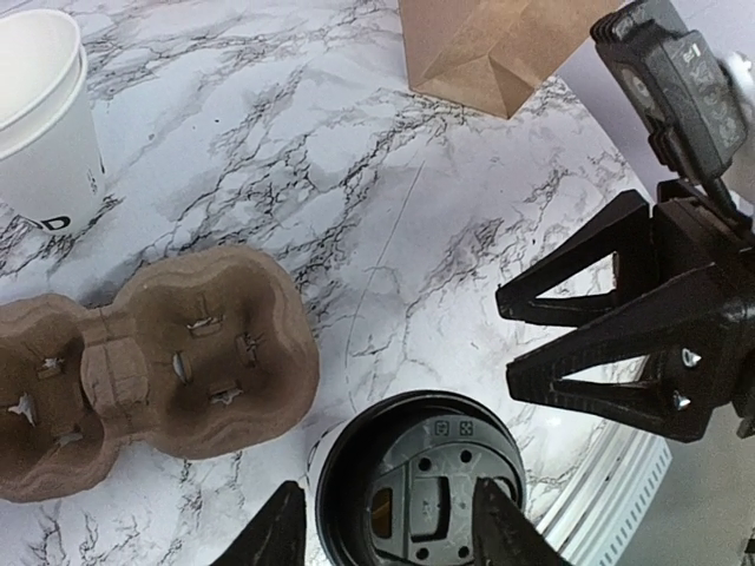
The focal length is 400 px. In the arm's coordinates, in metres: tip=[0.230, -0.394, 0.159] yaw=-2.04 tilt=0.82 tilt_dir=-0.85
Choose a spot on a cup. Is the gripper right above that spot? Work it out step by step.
Cup: pixel (51, 162)
Going straight down, the gripper lands at: (351, 479)
Gap right in the image ~ -0.149 m
Gap up in the image ~ 0.128 m
Image right, in the arm's axes = (cos(yaw), sin(yaw)) = (cos(-2.04), sin(-2.04)) = (-0.452, -0.892)
Image up, in the arm's axes = (-sin(yaw), cos(yaw)) = (0.892, -0.452)
Move = gap right * image right + gap up * image up = -0.149 * (-0.452, -0.892) + 0.128 * (0.892, -0.452) = (0.182, 0.075) m
Goal = tip + move = (0.230, -0.394) + (0.182, 0.075) = (0.412, -0.319) m
Length of the move = sqrt(0.182**2 + 0.075**2) = 0.197 m
Lined up (within 0.02 m)? 0.197 >= 0.02, so no
